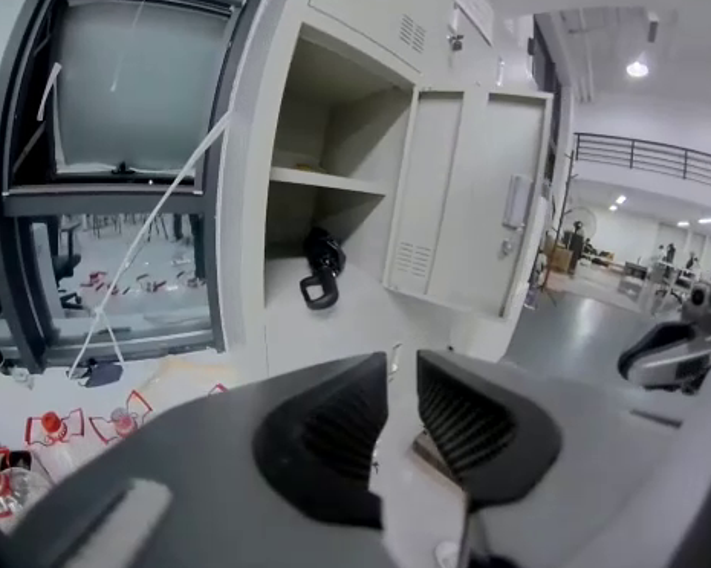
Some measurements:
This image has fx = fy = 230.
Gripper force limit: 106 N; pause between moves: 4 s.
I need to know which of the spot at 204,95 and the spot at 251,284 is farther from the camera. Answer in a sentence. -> Of the pair the spot at 204,95 and the spot at 251,284, the one farther out is the spot at 204,95.
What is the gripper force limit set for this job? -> 106 N
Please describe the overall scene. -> A gripper with two dark, ridged fingers points toward a pale metal locker whose door is open, with a black object inside. To the left is a dark-framed window with some red items below it, and to the right is a large, bright indoor space with a railing on an upper level.
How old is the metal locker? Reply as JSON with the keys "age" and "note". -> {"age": null, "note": "The photo can't show how old the locker is."}
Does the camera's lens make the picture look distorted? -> Yes, with wide-angle bending
